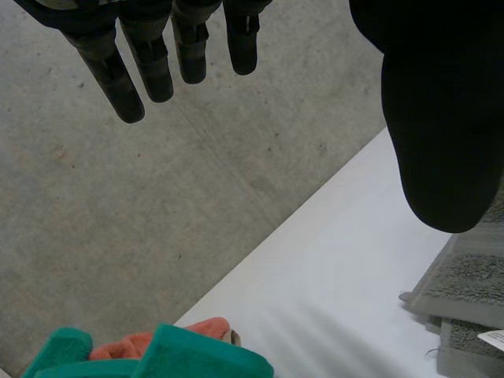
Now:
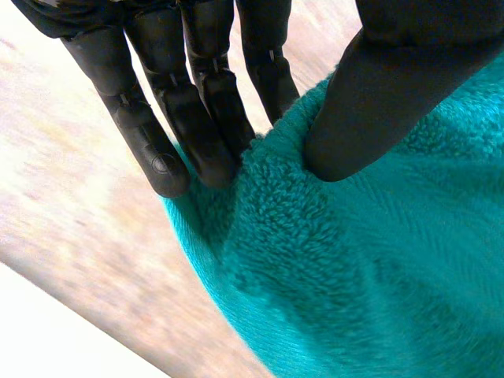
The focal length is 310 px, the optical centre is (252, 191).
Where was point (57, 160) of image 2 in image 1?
out of view
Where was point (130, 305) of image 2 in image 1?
out of view
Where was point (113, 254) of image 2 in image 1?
out of view
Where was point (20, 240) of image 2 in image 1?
out of view
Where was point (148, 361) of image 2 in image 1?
out of view
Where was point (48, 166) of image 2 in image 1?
out of view
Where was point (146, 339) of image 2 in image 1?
out of view
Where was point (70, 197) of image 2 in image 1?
out of view
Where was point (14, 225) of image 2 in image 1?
out of view
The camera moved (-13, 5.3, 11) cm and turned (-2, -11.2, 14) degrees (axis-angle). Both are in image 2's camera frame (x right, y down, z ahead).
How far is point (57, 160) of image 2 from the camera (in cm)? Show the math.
Match in image 1: out of view, so can't triangulate
Depth ≈ 52.0 cm
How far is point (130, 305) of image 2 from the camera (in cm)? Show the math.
Match in image 1: out of view, so can't triangulate
Depth ≈ 53.0 cm
